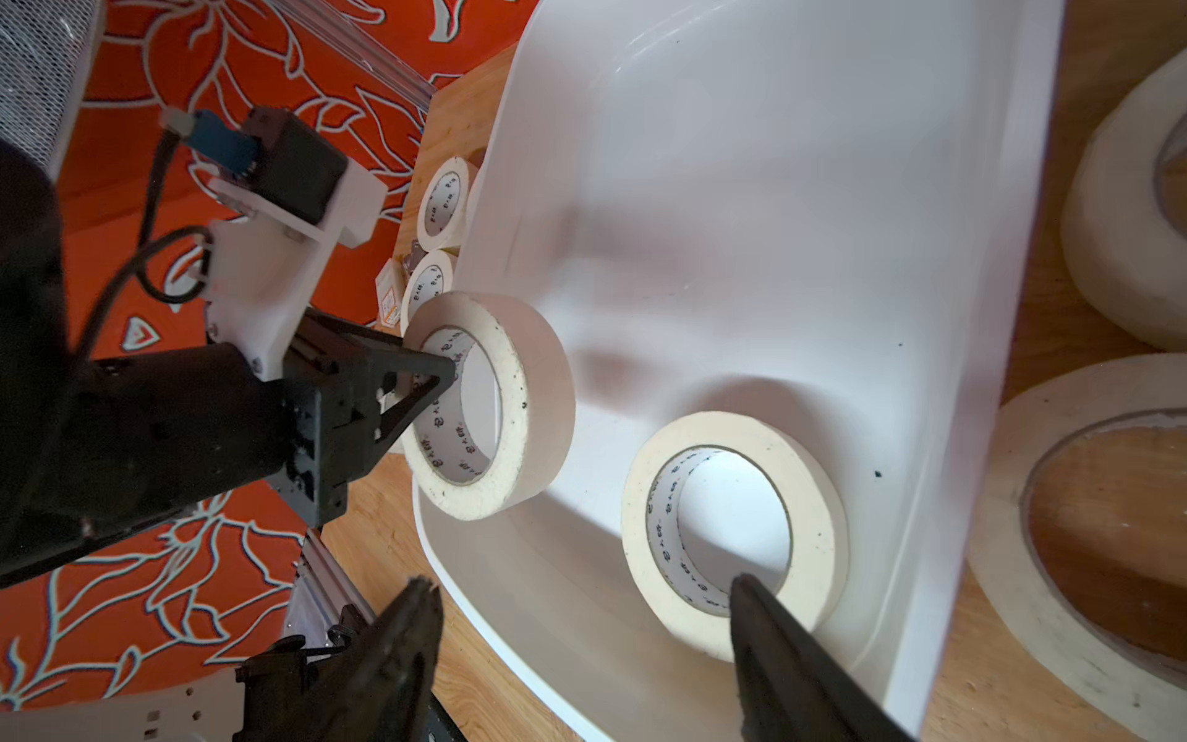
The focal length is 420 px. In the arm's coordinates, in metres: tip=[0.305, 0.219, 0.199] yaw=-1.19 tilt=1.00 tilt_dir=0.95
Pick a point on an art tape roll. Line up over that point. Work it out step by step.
Art tape roll: pixel (690, 604)
Where the gripper would land: (797, 551)
Gap right in the image ≈ -0.049 m
Gap up in the image ≈ -0.026 m
Image right, in the arm's axes = (cos(yaw), sin(yaw)) = (cos(-1.19), sin(-1.19)) = (0.372, -0.928)
Image up, in the arm's axes = (-sin(yaw), cos(yaw)) = (0.928, 0.372)
Move = gap right × image right + gap up × image up = -0.049 × (0.372, -0.928) + (-0.026) × (0.928, 0.372) = (-0.042, 0.036) m
Goal = tip + move = (0.305, 0.219) + (-0.042, 0.036) = (0.263, 0.255) m
Distance to move = √((-0.042)² + 0.036²) = 0.055 m
Lined up already (within 0.02 m)? 0.055 ≥ 0.02, so no
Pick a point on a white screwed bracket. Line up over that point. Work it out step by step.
White screwed bracket: pixel (269, 258)
Where the gripper would land: (797, 551)
Gap right in the image ≈ -0.136 m
Gap up in the image ≈ 0.113 m
Image right, in the arm's axes = (cos(yaw), sin(yaw)) = (cos(-1.19), sin(-1.19)) = (0.372, -0.928)
Image up, in the arm's axes = (-sin(yaw), cos(yaw)) = (0.928, 0.372)
Move = gap right × image right + gap up × image up = -0.136 × (0.372, -0.928) + 0.113 × (0.928, 0.372) = (0.054, 0.168) m
Goal = tip + move = (0.305, 0.219) + (0.054, 0.168) = (0.359, 0.387) m
Distance to move = √(0.054² + 0.168²) = 0.176 m
Lined up already (within 0.02 m)? 0.176 ≥ 0.02, so no
